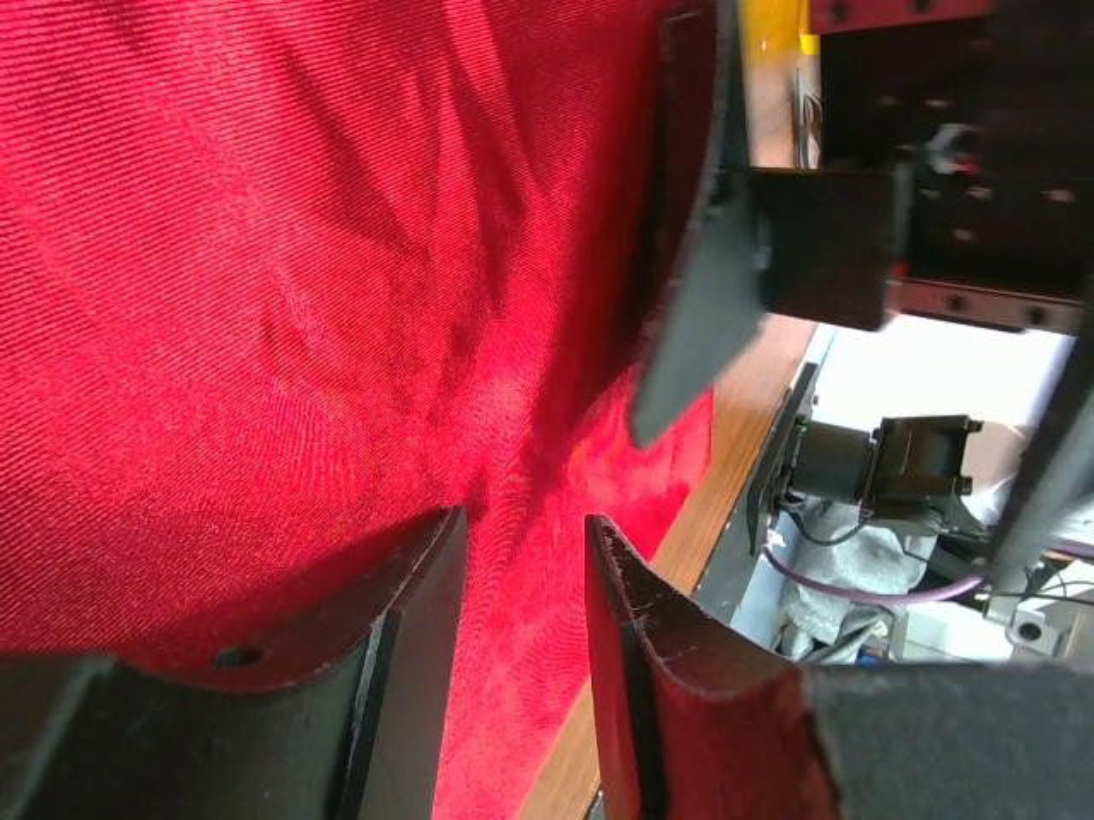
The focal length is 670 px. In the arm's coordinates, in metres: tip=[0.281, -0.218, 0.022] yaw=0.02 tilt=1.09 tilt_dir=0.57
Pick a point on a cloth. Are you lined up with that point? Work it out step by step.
Cloth: at (320, 238)
Where the gripper would land if it went straight down: (465, 507)
Offset right in the image ≈ -0.035 m
Offset up in the image ≈ 0.064 m
Image right, in the arm's axes = (cos(yaw), sin(yaw)) = (cos(0.02), sin(0.02)) = (1.000, 0.020)
Image up, in the arm's axes = (-sin(yaw), cos(yaw)) = (-0.020, 1.000)
Move = offset right * image right + offset up * image up = -0.035 * (1.000, 0.020) + 0.064 * (-0.020, 1.000) = (-0.036, 0.063) m
Goal = tip + move = (0.281, -0.218) + (-0.036, 0.063) = (0.245, -0.155) m
Distance to move = sqrt((-0.036)^2 + 0.063^2) = 0.073 m
Lined up (within 0.02 m)? 0.073 >= 0.02, so no
